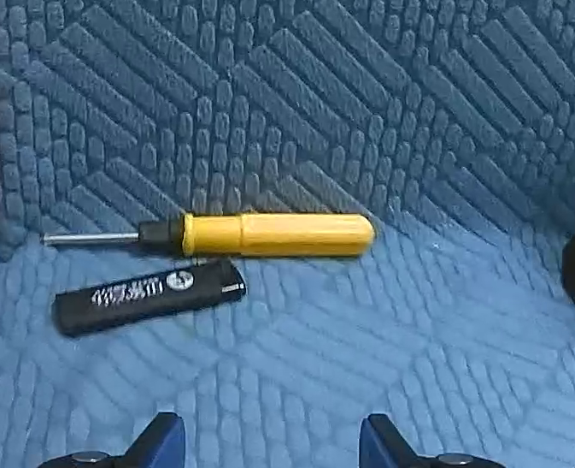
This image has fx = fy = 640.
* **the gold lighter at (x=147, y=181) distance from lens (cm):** can't see any gold lighter
* **yellow-handled screwdriver (x, y):** (x=250, y=235)
* **pixel of the black lighter:** (x=149, y=298)
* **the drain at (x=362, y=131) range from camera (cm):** not in this picture
